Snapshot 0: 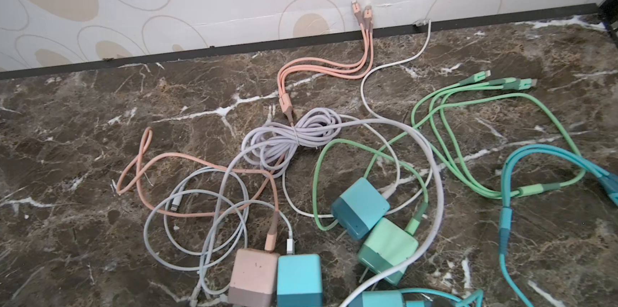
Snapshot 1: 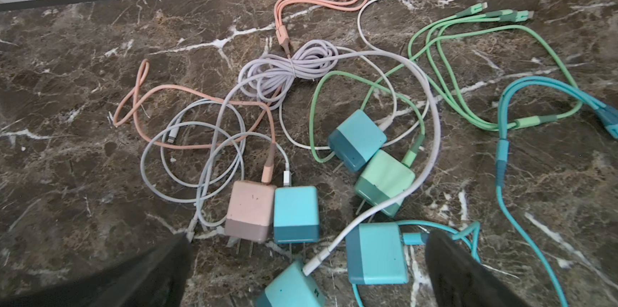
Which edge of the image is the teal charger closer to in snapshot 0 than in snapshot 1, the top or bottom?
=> Bottom
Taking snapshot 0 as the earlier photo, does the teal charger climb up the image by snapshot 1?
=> Yes
